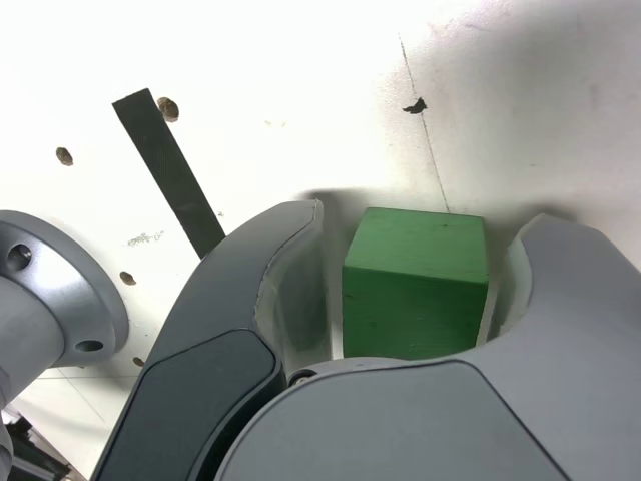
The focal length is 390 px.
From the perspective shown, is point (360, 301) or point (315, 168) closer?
point (360, 301)

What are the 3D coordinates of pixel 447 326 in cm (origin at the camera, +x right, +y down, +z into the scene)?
(3.8, 2.5, 11.3)

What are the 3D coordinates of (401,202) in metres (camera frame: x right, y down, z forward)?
(0.030, -0.014, 0.140)

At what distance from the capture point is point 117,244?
0.634ft

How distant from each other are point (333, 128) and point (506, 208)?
0.211 feet

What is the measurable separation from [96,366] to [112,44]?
213 mm

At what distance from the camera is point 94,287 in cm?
20.2

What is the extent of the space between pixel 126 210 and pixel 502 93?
16.0cm

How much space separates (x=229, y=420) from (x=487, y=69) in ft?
0.366

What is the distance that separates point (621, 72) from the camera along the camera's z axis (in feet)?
0.339

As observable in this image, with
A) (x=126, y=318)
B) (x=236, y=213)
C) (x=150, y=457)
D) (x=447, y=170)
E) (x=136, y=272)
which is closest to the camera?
(x=150, y=457)

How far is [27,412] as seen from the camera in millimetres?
342

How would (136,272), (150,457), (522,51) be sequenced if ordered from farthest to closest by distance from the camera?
(136,272), (522,51), (150,457)

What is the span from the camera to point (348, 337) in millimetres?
125

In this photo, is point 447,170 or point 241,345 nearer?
point 241,345

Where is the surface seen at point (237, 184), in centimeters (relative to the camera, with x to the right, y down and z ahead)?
(-3.2, -2.2, 15.5)

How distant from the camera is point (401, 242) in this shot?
0.123 metres

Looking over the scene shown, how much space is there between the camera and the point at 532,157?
120mm

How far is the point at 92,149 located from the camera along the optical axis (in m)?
0.167

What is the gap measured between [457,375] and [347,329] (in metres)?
0.067

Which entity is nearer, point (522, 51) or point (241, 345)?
point (241, 345)

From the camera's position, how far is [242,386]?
65 mm

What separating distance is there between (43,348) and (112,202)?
0.087 metres
